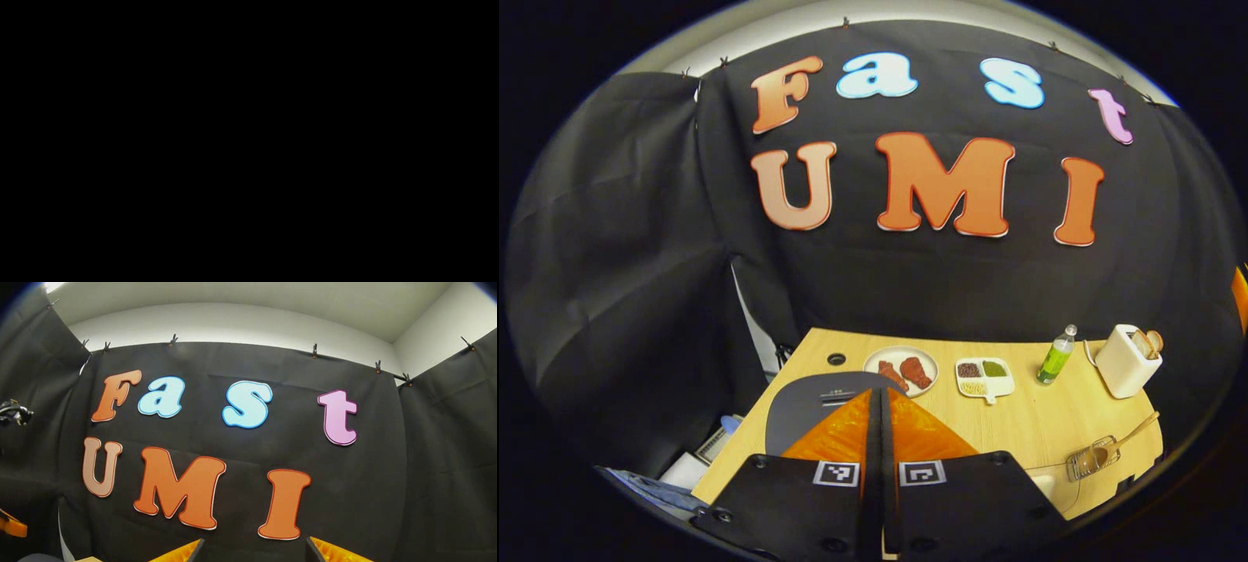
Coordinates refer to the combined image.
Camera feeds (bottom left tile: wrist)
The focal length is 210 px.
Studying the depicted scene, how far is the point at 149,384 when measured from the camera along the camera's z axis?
86.8cm

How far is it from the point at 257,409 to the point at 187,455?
1.145ft

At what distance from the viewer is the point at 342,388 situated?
0.915 meters

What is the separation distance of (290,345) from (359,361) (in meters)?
0.871

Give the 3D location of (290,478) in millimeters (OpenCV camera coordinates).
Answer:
(153, 230, 694)

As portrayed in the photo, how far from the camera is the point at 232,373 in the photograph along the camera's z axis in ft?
2.984

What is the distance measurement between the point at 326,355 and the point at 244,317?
134.5 cm

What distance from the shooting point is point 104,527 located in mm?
606

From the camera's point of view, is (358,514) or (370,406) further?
(370,406)

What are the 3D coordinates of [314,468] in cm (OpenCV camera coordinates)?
(25.0, 19.4, 71.6)

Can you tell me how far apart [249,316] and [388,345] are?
2.133 meters

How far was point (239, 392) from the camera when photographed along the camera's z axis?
86.5 centimetres

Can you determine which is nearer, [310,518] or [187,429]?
[310,518]

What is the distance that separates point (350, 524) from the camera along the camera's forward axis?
608 millimetres

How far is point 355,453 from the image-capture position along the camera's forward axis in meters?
0.749

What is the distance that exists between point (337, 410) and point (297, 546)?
665mm

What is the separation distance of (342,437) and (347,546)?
51.4 cm

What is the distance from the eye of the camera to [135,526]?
619mm

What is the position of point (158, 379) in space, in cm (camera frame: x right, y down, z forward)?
(-42.1, -23.7, 87.4)

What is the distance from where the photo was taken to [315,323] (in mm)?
2336
